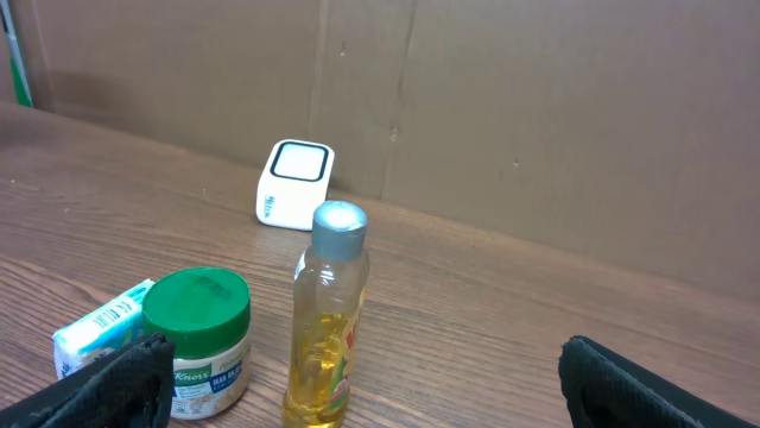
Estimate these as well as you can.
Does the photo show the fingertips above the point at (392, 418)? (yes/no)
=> yes
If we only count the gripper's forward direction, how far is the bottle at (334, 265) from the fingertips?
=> 11.3 cm
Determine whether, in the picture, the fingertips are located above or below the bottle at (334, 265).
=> below
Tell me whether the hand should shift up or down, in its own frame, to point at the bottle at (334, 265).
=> down
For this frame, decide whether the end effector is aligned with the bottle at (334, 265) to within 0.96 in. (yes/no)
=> no
